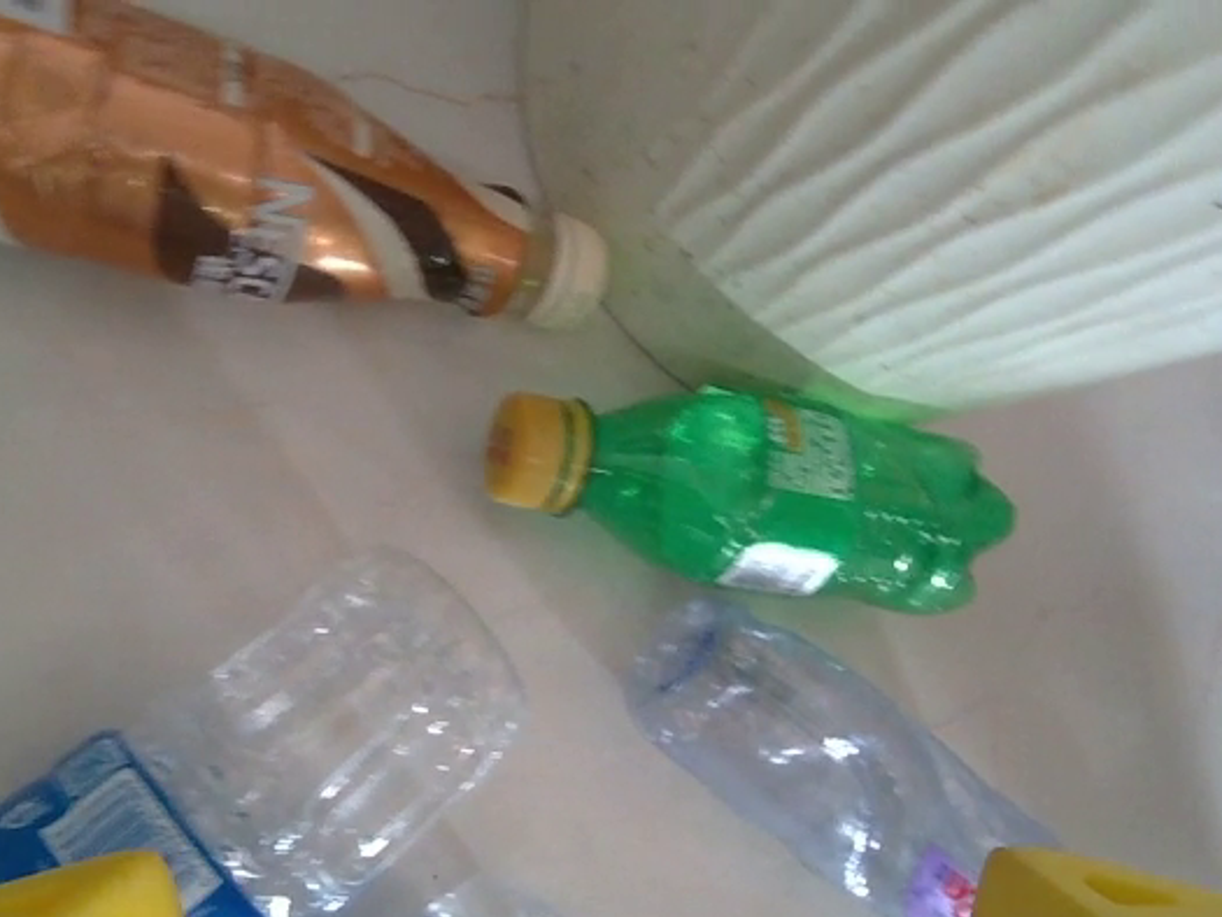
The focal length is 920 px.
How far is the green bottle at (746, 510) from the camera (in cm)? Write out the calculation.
True span ≈ 5.3 cm
Endpoints: (736, 584), (763, 393)
Span in pixels = √((763 − 736)² + (584 − 393)²) = 193 px
Distance from the camera = focal length × true span ÷ span in pixels = 920 × 5.3 ÷ 193 = 25.3 cm
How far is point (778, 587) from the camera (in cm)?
25.7
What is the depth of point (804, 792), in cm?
25.4
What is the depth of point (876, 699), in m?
0.263
